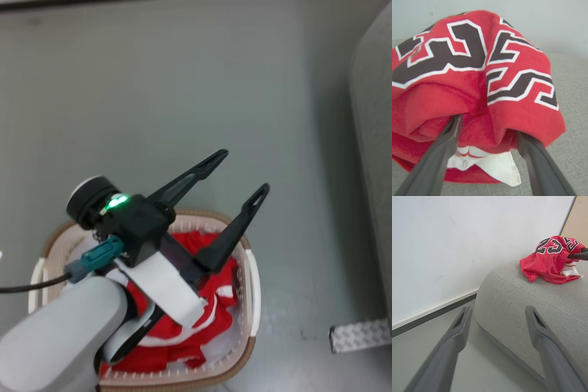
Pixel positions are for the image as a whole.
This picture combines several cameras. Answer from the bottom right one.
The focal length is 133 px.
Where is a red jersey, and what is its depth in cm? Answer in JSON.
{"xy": [552, 259], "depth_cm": 38.6}
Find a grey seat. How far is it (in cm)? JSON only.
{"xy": [579, 310], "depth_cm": 34.8}
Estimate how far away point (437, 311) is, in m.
0.648
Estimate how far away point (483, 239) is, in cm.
65.7
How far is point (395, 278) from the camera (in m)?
0.433
